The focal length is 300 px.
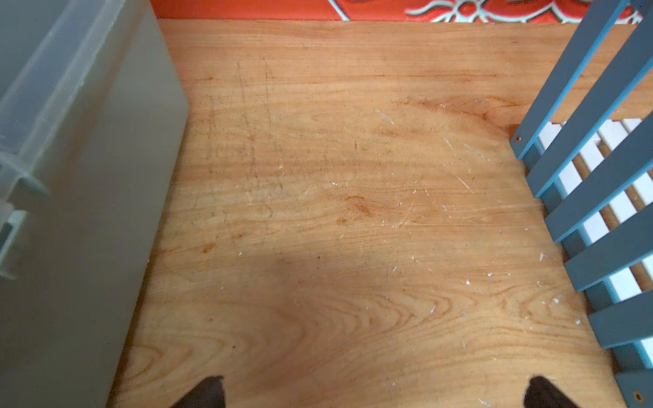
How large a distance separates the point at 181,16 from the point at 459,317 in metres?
0.430

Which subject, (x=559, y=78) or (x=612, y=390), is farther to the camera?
(x=559, y=78)

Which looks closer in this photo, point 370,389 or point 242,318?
point 370,389

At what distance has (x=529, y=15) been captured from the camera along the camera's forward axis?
0.382 meters

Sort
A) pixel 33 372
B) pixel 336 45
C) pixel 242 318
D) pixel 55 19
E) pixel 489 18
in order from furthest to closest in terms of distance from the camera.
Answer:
pixel 489 18 → pixel 336 45 → pixel 242 318 → pixel 55 19 → pixel 33 372

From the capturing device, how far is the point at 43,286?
5.30 inches

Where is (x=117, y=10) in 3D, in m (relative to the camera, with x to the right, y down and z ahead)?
(-0.106, -0.093, 0.180)

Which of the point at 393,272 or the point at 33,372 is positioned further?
the point at 393,272

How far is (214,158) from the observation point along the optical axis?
271 mm

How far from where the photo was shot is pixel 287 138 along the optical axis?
27.9cm

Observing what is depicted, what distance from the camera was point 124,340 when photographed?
0.625 feet

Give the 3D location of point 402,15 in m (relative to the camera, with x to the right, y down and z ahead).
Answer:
(0.099, -0.226, 0.390)

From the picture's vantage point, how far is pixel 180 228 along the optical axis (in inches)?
9.39

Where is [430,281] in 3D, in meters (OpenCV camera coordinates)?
(0.074, 0.051, 0.206)

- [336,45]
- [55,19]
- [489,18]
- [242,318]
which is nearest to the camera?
[55,19]

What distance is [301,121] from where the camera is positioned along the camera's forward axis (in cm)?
28.9

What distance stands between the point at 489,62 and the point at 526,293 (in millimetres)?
250

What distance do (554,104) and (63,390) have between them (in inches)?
12.80

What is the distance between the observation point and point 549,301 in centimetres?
19.2

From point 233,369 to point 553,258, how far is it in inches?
9.20

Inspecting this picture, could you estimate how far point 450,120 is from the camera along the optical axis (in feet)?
0.930
